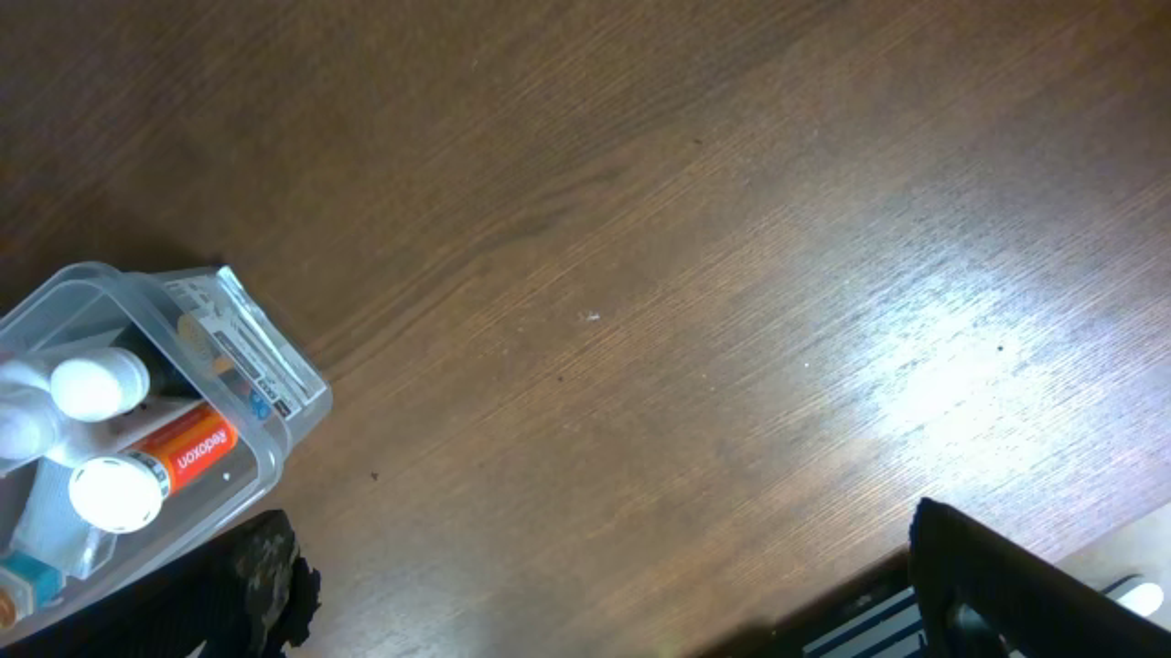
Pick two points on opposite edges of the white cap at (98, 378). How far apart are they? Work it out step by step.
Actual size ≈ 3.0 cm
Edge pixels: (87, 351), (113, 416)
Size in the image = √((113 - 87)² + (416 - 351)²) = 70 px
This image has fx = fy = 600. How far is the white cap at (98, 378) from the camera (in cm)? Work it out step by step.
Depth = focal length × actual size / size in the image = 600 × 3.0 / 70 = 25.7 cm
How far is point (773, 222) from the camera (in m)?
0.34
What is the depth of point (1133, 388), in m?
0.36
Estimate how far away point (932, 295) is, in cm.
35.4
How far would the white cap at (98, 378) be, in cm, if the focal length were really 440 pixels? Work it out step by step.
Depth = focal length × actual size / size in the image = 440 × 3.0 / 70 = 18.9 cm
